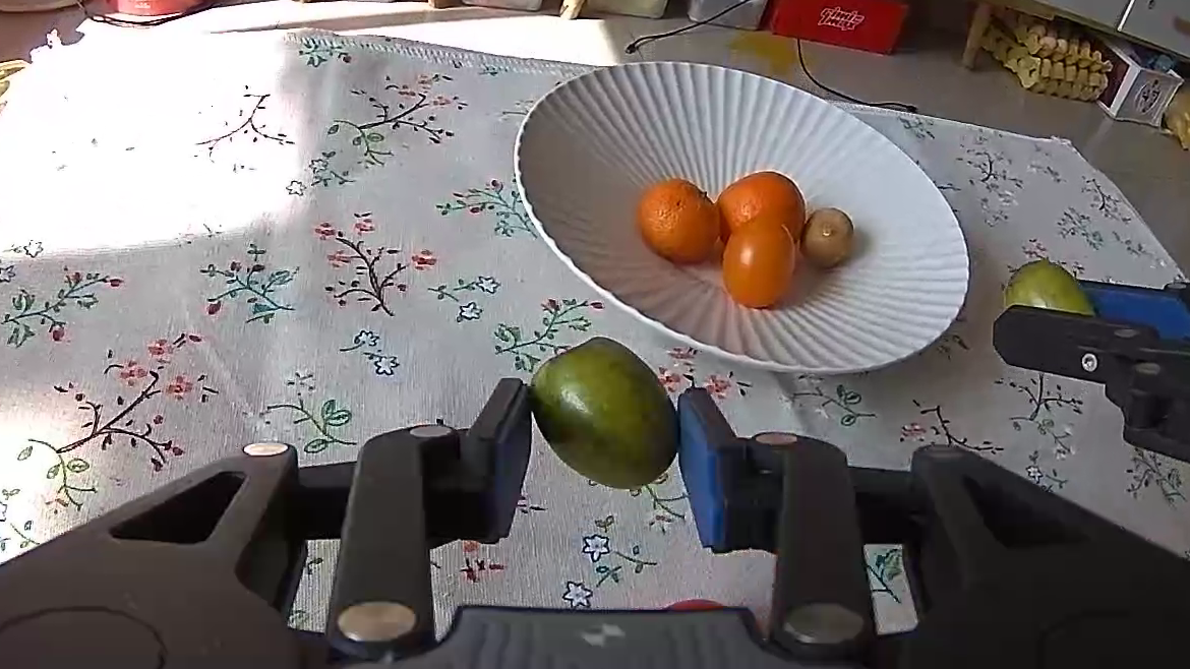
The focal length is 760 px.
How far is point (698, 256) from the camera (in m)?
0.33
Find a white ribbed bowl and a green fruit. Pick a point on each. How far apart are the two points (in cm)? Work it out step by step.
White ribbed bowl: pixel (627, 133), depth ≈ 37.0 cm
Green fruit: pixel (606, 423), depth ≈ 14.2 cm
Offset in the image plane ≈ 8.5 cm
Depth offset = 37.0 - 14.2 = 22.8 cm
Straight-line distance = √(offset in the image plane² + depth offset²) = √(8.5² + 22.8²) = 24.3 cm
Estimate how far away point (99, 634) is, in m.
0.05
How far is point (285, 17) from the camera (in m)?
1.10
